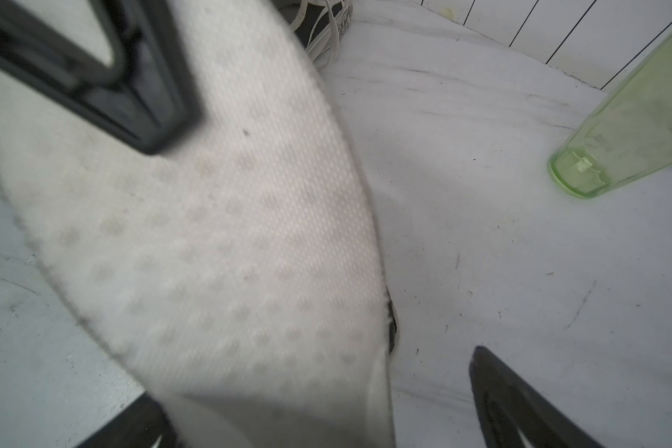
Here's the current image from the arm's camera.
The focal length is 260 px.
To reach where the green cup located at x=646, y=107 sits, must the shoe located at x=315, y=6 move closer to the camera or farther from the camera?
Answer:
closer
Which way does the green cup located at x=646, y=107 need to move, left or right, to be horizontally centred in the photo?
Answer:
left
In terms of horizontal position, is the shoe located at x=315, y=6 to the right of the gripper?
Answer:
No
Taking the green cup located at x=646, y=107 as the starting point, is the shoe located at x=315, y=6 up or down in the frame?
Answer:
up
